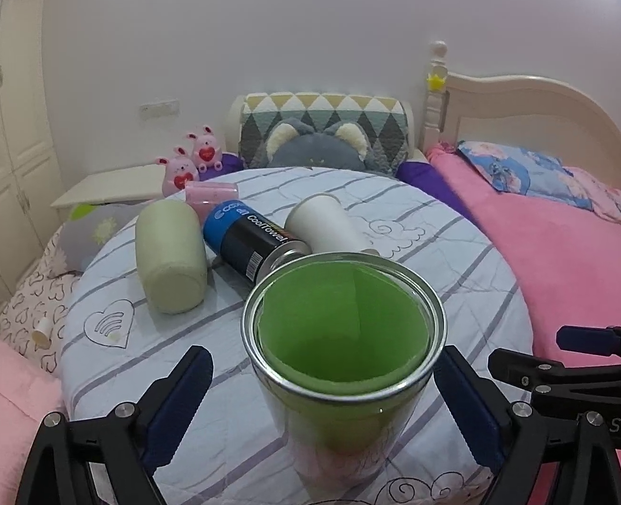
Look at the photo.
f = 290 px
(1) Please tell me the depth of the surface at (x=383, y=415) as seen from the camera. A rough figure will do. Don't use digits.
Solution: Eight centimetres
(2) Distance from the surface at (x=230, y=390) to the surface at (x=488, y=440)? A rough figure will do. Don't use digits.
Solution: Eighteen centimetres
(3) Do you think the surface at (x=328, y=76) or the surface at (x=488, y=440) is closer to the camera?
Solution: The surface at (x=488, y=440)
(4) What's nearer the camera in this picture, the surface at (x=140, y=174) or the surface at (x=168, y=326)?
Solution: The surface at (x=168, y=326)
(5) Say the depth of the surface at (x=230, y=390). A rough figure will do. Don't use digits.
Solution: Nineteen centimetres
